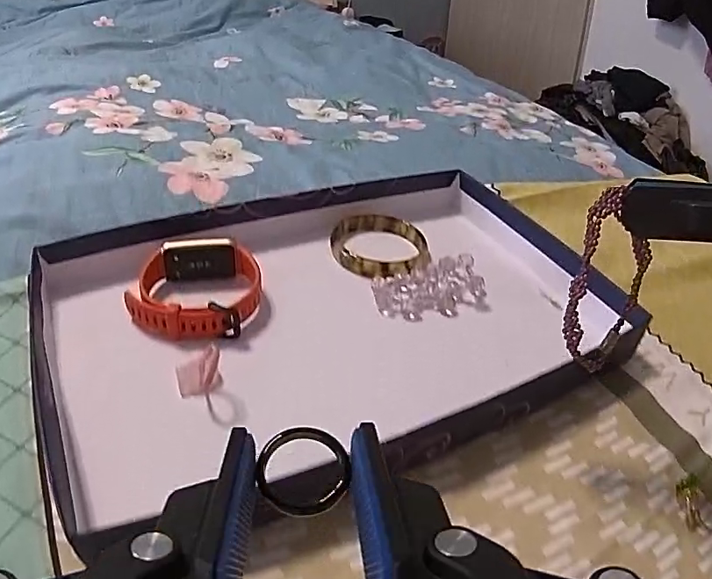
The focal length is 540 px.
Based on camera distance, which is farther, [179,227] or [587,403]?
[179,227]

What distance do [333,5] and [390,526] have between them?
2.512 meters

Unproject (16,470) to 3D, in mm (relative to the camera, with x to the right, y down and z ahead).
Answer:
(-141, 76, 184)

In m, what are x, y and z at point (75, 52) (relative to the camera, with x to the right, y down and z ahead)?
(-0.607, -0.536, 1.001)

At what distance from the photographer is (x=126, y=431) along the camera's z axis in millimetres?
211

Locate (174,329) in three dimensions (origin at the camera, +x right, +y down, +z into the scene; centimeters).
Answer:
(-8.8, 1.9, 25.3)

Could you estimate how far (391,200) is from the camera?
37.1 cm

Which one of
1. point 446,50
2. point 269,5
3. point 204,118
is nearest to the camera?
point 204,118

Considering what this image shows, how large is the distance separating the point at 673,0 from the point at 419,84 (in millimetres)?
1055

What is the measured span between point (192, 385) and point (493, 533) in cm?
14.5

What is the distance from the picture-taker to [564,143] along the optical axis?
2.747 ft

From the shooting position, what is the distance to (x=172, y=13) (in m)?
1.443

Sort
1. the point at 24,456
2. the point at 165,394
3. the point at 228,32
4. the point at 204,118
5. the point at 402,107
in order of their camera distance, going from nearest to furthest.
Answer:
the point at 24,456, the point at 165,394, the point at 204,118, the point at 402,107, the point at 228,32

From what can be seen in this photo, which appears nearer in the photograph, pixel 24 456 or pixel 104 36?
pixel 24 456

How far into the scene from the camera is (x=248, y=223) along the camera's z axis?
0.324m

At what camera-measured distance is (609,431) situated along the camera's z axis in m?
0.242

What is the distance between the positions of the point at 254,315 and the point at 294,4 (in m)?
1.749

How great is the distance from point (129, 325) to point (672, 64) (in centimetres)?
189.5

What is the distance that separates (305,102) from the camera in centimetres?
88.9

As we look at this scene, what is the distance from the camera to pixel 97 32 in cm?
121.4

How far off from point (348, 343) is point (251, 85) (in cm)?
79.7

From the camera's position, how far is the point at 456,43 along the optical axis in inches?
99.63

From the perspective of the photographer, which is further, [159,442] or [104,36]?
[104,36]
